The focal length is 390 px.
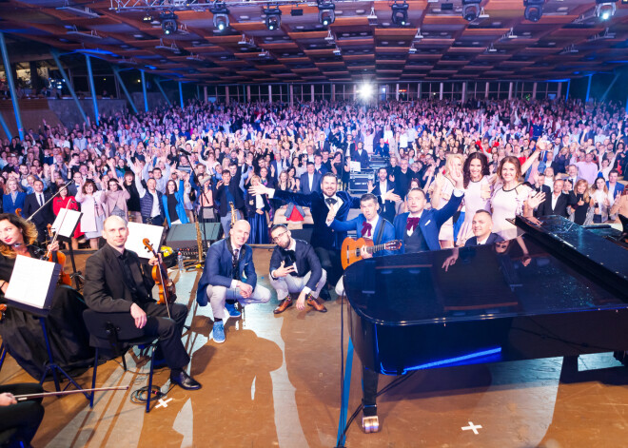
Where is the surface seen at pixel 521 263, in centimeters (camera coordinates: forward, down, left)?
(309, 31, -163)

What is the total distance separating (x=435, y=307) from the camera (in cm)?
246

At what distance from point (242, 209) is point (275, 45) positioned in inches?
282

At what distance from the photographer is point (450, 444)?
2.44m

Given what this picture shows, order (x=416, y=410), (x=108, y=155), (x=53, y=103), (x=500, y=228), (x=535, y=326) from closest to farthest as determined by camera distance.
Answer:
(x=535, y=326) → (x=416, y=410) → (x=500, y=228) → (x=108, y=155) → (x=53, y=103)

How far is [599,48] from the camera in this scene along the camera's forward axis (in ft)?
38.7

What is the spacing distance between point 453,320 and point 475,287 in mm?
592

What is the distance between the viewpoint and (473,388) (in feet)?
9.59

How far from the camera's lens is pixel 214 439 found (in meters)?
2.50

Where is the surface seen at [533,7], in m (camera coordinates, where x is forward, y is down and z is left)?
(6.45, -3.57, -3.61)

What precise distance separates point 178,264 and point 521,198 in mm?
4389

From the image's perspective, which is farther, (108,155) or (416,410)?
(108,155)

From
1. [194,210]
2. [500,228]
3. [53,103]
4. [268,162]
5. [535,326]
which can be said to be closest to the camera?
[535,326]

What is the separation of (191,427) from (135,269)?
4.15 ft

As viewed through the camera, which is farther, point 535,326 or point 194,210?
point 194,210

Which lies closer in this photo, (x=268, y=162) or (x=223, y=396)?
(x=223, y=396)

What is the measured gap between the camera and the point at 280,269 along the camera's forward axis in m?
3.99

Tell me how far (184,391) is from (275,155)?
19.8 feet

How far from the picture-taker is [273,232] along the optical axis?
3980 millimetres

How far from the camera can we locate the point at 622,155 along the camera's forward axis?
8922 mm

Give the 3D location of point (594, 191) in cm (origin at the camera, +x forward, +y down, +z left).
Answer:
(587, -48, -419)

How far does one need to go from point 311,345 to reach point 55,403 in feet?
6.54

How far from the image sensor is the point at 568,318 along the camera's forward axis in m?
2.32
